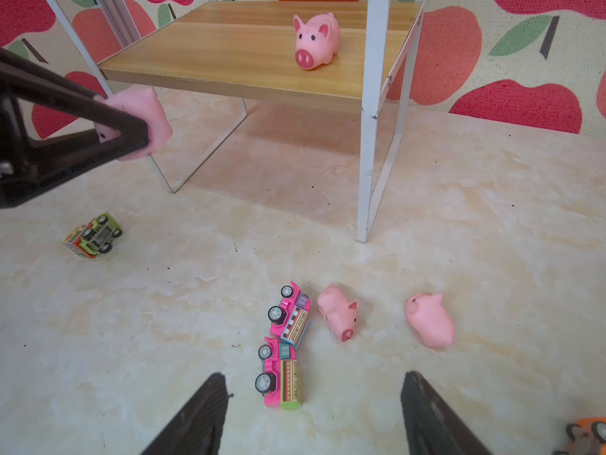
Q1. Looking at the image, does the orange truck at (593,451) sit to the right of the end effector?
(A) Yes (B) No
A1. A

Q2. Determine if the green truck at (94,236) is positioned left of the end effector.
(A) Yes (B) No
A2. A

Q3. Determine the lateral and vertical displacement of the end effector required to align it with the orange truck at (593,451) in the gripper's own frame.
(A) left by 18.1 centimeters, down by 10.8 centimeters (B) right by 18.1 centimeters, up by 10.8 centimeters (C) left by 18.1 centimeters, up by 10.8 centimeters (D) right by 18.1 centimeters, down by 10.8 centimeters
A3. D

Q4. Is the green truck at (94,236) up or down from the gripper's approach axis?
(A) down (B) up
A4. A

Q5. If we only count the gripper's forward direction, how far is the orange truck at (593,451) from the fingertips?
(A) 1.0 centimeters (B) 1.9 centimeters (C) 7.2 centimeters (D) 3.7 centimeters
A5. D

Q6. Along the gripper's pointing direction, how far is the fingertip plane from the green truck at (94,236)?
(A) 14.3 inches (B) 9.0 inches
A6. B

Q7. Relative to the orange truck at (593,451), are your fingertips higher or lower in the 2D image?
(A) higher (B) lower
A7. A

